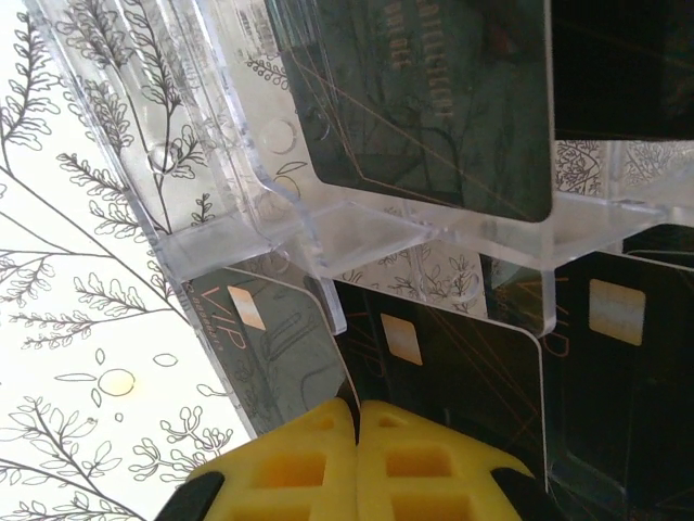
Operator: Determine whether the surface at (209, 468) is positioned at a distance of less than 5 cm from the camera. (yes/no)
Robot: No.
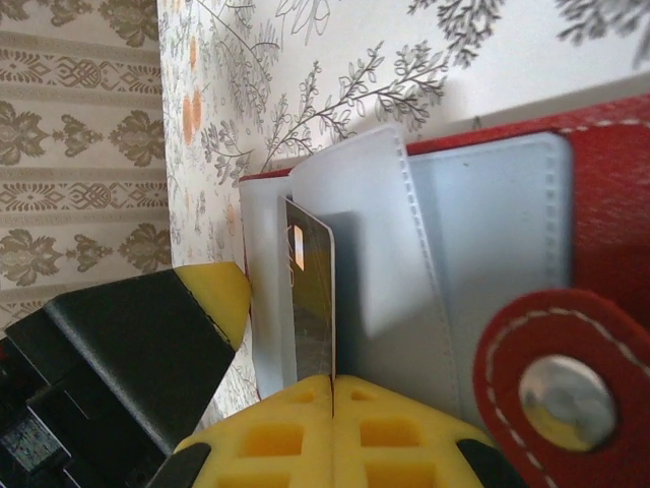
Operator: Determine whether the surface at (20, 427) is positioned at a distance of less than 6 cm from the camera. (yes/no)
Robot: No.
